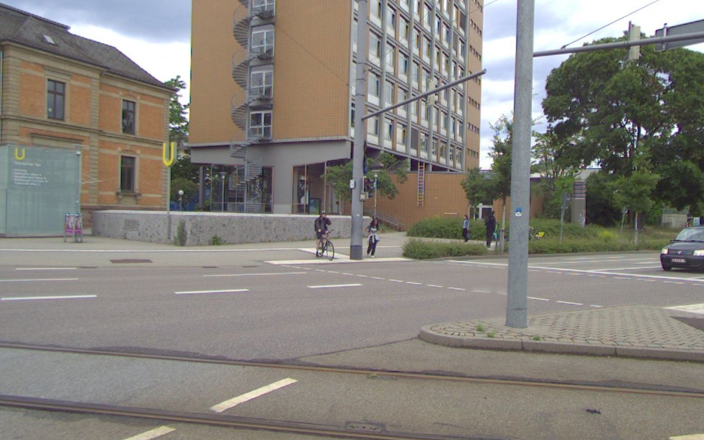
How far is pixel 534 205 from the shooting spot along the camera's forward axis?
56.8 metres

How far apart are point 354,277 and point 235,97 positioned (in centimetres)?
4042

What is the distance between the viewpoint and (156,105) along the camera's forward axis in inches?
1683

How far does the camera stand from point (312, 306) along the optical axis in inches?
343

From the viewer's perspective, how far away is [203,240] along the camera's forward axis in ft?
77.7

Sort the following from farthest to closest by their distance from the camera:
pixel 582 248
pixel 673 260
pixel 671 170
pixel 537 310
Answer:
pixel 671 170 → pixel 582 248 → pixel 673 260 → pixel 537 310

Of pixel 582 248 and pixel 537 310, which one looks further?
pixel 582 248

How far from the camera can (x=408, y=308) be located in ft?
28.5

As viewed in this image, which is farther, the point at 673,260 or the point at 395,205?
the point at 395,205

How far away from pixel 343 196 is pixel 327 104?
27.4ft

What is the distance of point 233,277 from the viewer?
12.6 meters

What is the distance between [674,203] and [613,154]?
27.6ft

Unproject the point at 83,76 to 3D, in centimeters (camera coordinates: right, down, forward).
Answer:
(-1823, -941, 3643)

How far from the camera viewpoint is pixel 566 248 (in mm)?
27079

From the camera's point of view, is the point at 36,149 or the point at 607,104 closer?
the point at 36,149

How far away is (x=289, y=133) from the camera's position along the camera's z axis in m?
47.6

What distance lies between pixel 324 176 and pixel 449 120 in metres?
34.3

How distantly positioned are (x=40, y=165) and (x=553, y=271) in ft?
77.0

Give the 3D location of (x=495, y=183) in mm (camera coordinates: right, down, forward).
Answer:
(6797, -1654, 25162)

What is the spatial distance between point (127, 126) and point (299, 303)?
3624cm

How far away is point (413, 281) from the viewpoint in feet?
41.9

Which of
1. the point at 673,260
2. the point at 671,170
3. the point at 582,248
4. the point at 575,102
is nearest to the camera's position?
the point at 673,260

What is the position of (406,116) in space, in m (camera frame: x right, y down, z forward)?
(5.85, -10.69, 57.62)
